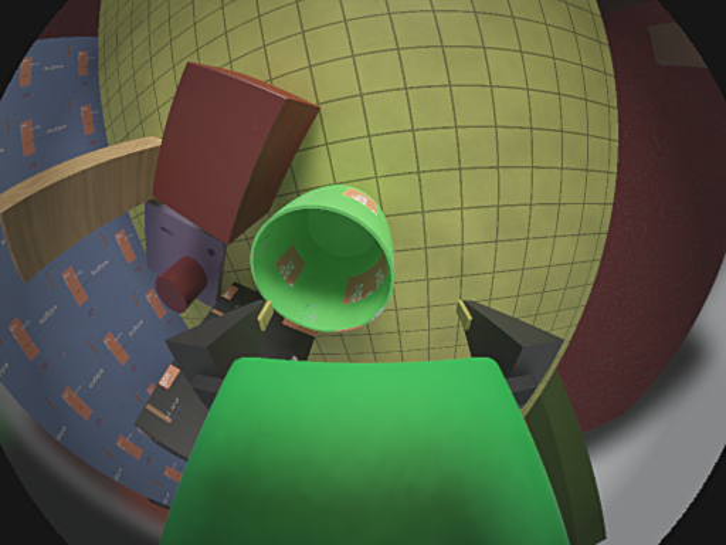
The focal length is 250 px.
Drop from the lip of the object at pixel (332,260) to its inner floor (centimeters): 8.3cm
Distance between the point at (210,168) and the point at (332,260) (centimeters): 12.8cm
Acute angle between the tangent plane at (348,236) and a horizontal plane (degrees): 0°
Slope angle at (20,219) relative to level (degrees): 90°
